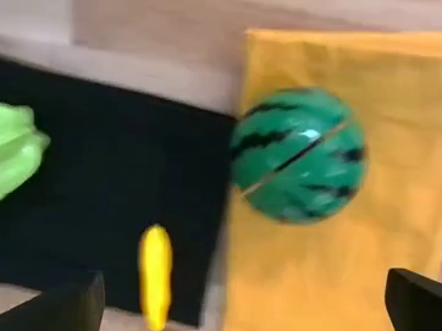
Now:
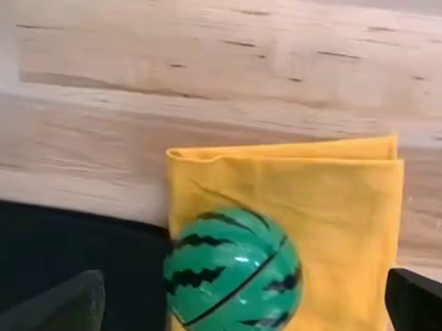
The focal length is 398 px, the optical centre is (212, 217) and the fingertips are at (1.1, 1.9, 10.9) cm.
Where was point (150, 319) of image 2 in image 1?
[209, 207]
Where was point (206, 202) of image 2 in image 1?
[278, 83]
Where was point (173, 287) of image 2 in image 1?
[238, 153]
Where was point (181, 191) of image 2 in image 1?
[253, 72]
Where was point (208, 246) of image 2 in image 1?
[277, 111]
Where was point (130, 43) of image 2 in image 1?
out of view
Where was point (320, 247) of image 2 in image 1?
[387, 146]
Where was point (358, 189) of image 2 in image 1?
[435, 86]
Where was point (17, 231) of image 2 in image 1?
[98, 107]
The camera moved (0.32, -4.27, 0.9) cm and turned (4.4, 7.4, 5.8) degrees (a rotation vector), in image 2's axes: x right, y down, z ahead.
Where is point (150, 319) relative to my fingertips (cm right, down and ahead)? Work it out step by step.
Match in image 1: (209, 207)
Lens distortion: small
With the camera's turn undone = (209, 207) rotated by (-4.4, -7.4, -5.8) degrees = (158, 241)
Parallax in y = 241 - 319 = -78 px
Pixels from centre = 241 - 217 = 24 px
Depth = (focal length * move down - pixels from centre * move ahead) / parallax = (398 * (-4.27) - 24 * 0.9) / (-78) = (-1699.46 - 21.6) / (-78) = -1721.06 / (-78) = 22.1 cm
Right of the camera = (x - centre x) * depth / focal length = (150 - 212) * 22.1 / 398 = -3.4 cm
Down from the camera = (y - centre y) * depth / focal length = (319 - 217) * 22.1 / 398 = 5.7 cm
From the fingertips = (right, down, depth) - fingertips = (-3.4, 5.7, 22.1) - (1.1, 1.9, 10.9) = (-4.5, 3.8, 11.2) cm
Would the fingertips close on that exact spot? no
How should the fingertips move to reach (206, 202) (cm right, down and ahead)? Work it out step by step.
Match in image 1: (278, 83)
Lens distortion: small
With the camera's turn undone = (278, 83) rotated by (-4.4, -7.4, -5.8) degrees = (213, 114)
Parallax in y = 114 - 202 = -88 px
Pixels from centre = 114 - 217 = -103 px
Depth = (focal length * move down - pixels from centre * move ahead) / parallax = (398 * (-4.27) - (-103) * 0.9) / (-88) = (-1699.46 - (-92.7)) / (-88) = -1606.76 / (-88) = 18.3 cm
Right of the camera = (x - centre x) * depth / focal length = (206 - 212) * 18.3 / 398 = -0.3 cm
Down from the camera = (y - centre y) * depth / focal length = (202 - 217) * 18.3 / 398 = -0.7 cm
From the fingertips = (right, down, depth) - fingertips = (-0.3, -0.7, 18.3) - (1.1, 1.9, 10.9) = (-1.4, -2.6, 7.4) cm
Would the fingertips close on that exact spot? no
